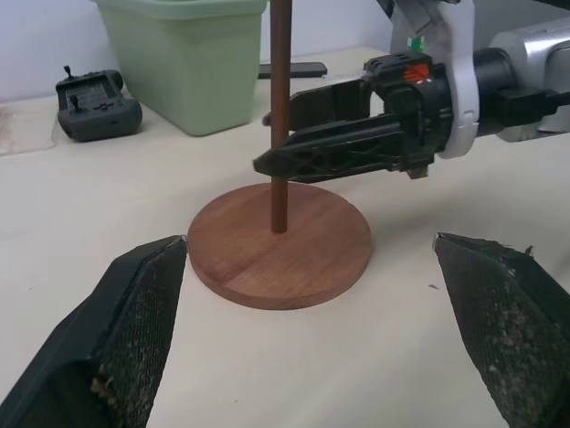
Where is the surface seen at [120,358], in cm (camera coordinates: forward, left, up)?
(6.2, 2.8, -2.5)

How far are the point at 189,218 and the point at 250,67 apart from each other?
0.220 metres

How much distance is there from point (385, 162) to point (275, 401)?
132 millimetres

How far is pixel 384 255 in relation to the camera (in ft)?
0.877

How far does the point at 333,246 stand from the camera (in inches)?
10.15

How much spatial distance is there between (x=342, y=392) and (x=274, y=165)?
0.121m

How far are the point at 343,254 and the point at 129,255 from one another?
18.8cm

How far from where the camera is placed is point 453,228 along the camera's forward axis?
29.5 centimetres

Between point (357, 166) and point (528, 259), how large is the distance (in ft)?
0.391

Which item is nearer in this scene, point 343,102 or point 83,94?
point 343,102

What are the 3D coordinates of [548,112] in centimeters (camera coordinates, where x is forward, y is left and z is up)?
(17.7, -12.9, 5.0)

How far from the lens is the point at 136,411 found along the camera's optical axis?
2.67 inches

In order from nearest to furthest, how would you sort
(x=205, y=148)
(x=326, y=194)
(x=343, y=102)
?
(x=343, y=102) → (x=326, y=194) → (x=205, y=148)

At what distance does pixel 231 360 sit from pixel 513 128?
0.200 m

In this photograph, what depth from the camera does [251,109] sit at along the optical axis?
0.467 m

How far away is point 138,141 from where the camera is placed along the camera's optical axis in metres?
0.432

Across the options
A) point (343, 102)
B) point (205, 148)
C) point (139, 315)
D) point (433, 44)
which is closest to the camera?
point (139, 315)

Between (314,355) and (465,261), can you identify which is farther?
(314,355)

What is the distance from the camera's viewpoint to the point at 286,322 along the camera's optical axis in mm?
217

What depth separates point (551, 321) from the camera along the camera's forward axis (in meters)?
0.061

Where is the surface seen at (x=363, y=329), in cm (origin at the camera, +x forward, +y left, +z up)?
(21.3, -4.6, -6.8)

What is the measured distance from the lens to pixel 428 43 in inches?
7.27

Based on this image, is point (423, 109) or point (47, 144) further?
point (47, 144)
